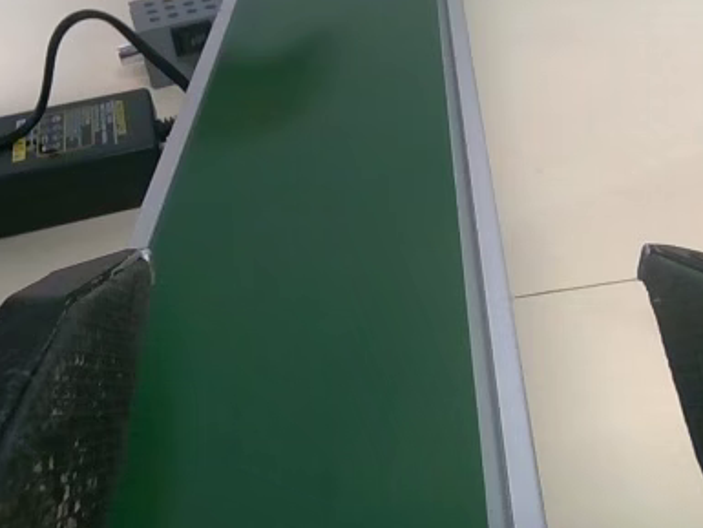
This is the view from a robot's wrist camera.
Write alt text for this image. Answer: A green conveyor belt with metal side rails runs between two dark gripper fingers, with electrical equipment to its left.
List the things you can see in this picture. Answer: conveyor belt, power adapter, cable, grey metal box, gripper fingers, pale surface
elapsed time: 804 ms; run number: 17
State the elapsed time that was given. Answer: The elapsed time given is 804 ms.
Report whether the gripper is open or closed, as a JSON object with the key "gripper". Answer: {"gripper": "open"}
Okay, pixel 398,108 versus the black power adapter at pixel 55,154: which one's closer to the camera? Tell me briefly. Answer: pixel 398,108
What's the length of the vector from the black power adapter at pixel 55,154 to pixel 426,481? Answer in a sentence. Answer: They're about 22.7 cm apart.
